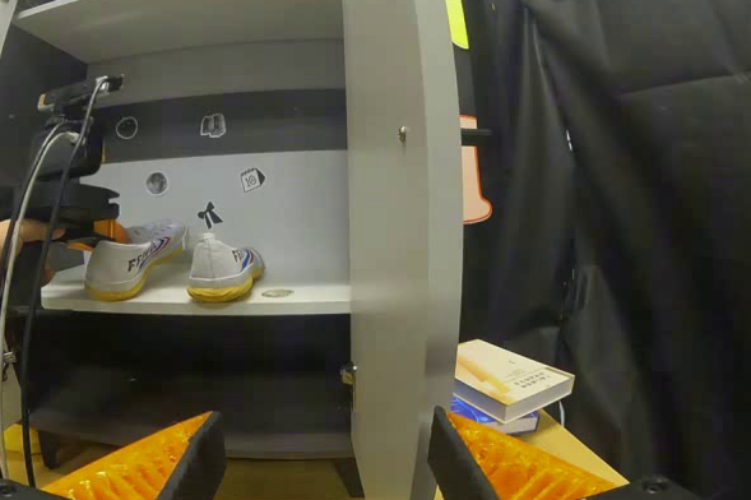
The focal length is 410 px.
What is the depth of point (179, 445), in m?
0.115
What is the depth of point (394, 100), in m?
0.197
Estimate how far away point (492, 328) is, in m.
1.006
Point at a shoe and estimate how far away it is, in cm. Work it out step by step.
Location: (226, 268)
Edges: (192, 261), (251, 285)
Size in pixels = sqrt((251 - 192)**2 + (285 - 261)**2) = 64 px
Real size ~ 6.8 cm
Distance from the camera = focal length * real size / size in pixels = 410 * 6.8 / 64 = 43.6 cm
